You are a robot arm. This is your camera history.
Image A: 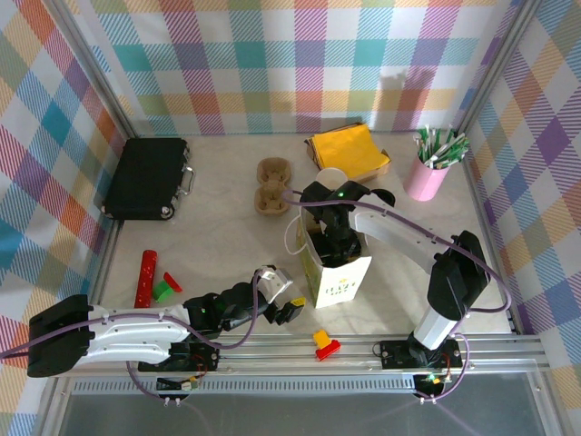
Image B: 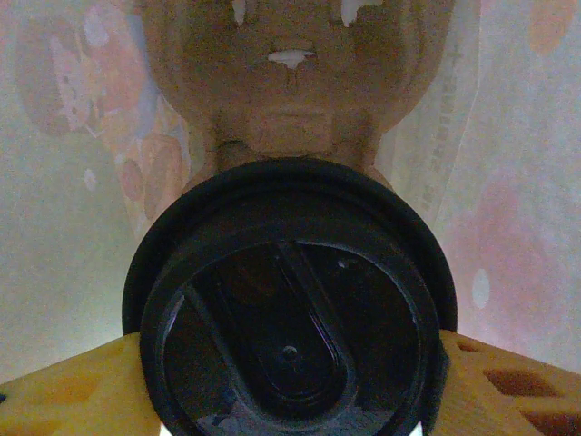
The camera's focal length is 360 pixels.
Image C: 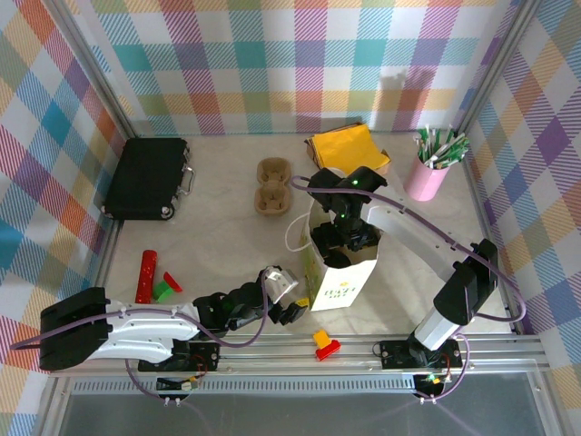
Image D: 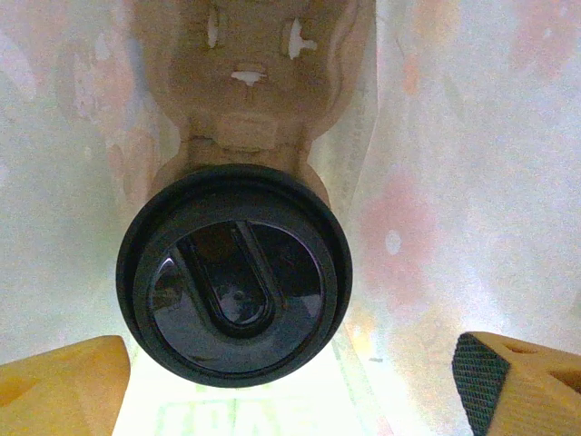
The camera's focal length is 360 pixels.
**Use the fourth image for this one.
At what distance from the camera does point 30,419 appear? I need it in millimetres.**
60

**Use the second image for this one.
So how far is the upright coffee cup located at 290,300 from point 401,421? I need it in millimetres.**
40

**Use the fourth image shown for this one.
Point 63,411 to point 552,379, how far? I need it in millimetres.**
93

